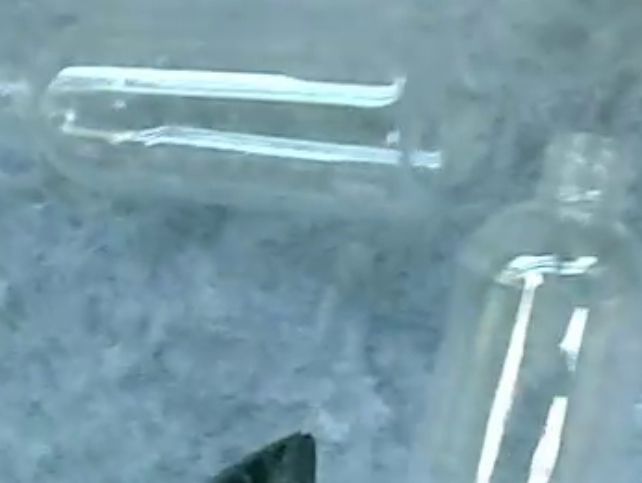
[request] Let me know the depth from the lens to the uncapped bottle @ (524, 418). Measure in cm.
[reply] 19.3 cm from the camera.
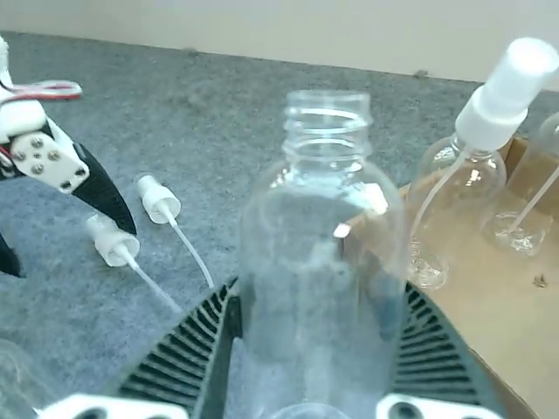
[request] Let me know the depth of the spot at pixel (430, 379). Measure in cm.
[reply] 8.7 cm from the camera.
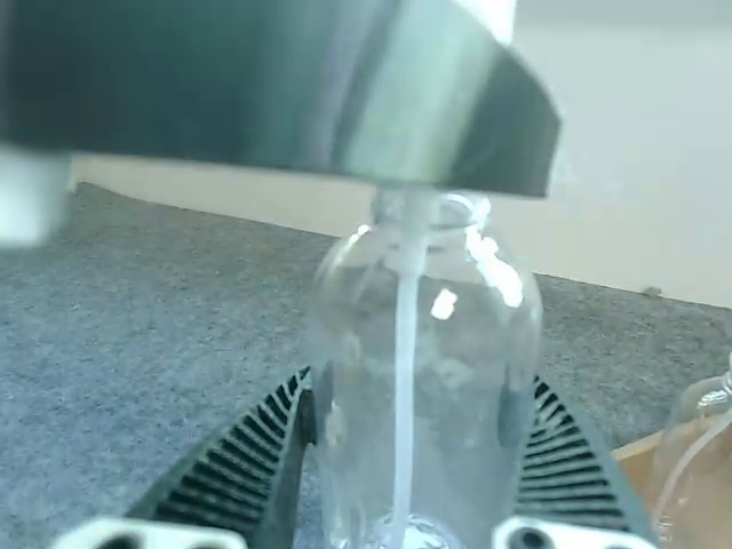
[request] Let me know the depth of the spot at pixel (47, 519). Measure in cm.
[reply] 25.3 cm from the camera.
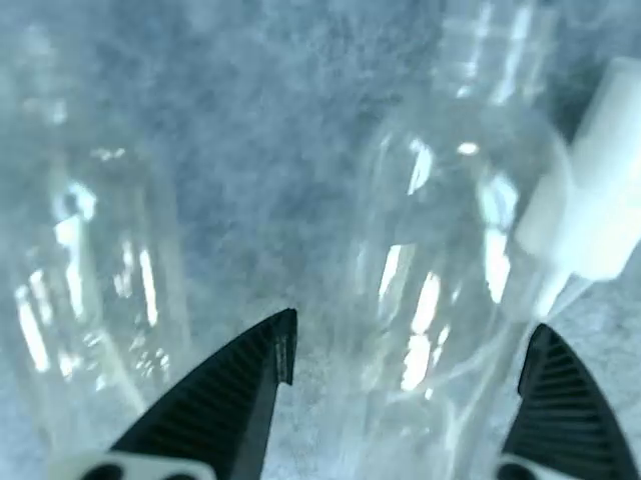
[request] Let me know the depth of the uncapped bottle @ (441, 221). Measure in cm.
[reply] 12.5 cm from the camera.
